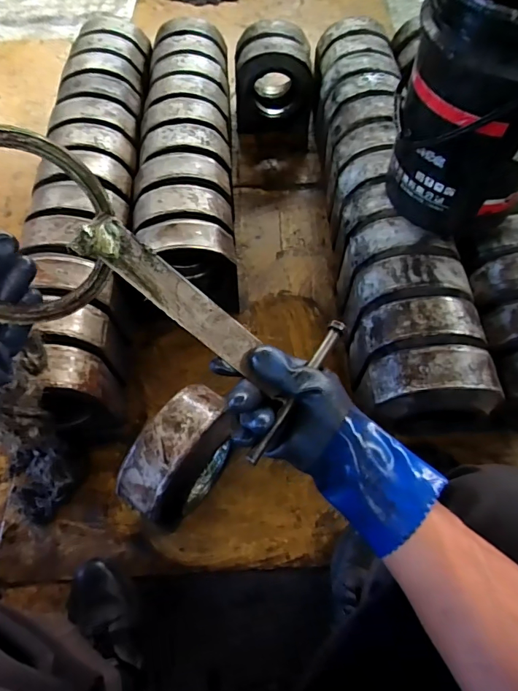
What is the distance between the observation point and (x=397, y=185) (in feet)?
2.741

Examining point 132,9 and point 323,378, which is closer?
point 323,378

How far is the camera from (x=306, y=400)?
1.182ft

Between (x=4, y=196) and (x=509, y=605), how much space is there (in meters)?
1.495

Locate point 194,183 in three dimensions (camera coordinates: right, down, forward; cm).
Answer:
(-14.3, -35.8, 93.5)

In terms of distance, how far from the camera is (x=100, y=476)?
845 mm

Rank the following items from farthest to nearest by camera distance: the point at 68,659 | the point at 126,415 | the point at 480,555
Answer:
the point at 126,415 → the point at 68,659 → the point at 480,555

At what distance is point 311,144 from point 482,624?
1.400 meters

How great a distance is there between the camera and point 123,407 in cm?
92.7

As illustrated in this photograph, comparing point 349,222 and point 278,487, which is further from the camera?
point 349,222

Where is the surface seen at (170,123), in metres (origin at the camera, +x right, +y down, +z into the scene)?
(-0.217, -0.542, 1.033)

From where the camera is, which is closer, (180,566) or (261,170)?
(180,566)

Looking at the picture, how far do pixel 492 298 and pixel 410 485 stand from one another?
24.47 inches

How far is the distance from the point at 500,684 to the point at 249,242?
3.404 feet

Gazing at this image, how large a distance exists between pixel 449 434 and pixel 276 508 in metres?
0.366

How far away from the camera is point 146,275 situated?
364 millimetres

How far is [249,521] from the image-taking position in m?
0.808

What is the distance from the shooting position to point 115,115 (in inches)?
41.96

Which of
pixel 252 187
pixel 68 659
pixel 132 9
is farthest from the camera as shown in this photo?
pixel 132 9

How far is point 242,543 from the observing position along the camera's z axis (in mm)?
789

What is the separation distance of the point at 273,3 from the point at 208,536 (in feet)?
7.468

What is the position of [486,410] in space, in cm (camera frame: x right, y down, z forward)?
(39.7, 11.2, 73.5)

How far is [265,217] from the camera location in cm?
122.0
